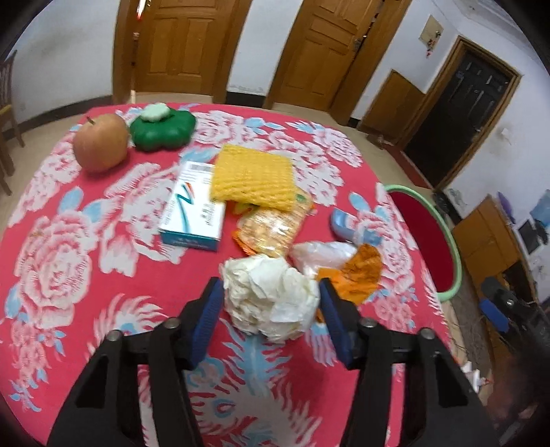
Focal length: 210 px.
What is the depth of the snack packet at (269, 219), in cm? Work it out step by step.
Real size ≈ 4.4 cm
Opposite edges: (252, 210), (297, 234)
Size in pixels = √((297 - 252)² + (234 - 210)²) = 51 px
Distance from the camera = focal length × real size / size in pixels = 210 × 4.4 / 51 = 18.1 cm
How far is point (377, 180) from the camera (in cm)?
34.0
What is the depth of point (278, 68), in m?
1.39
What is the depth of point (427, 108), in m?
1.81
